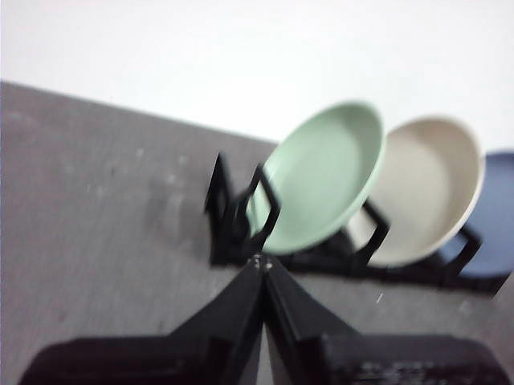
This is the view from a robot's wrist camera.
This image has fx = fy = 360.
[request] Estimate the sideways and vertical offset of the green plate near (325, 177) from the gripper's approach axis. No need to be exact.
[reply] The gripper should go 74 mm to the right and 61 mm down.
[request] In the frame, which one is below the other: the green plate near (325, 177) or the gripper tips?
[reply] The gripper tips appear below the green plate near (325, 177) in the frame.
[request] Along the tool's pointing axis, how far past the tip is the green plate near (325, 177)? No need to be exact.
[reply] 292 mm forward.
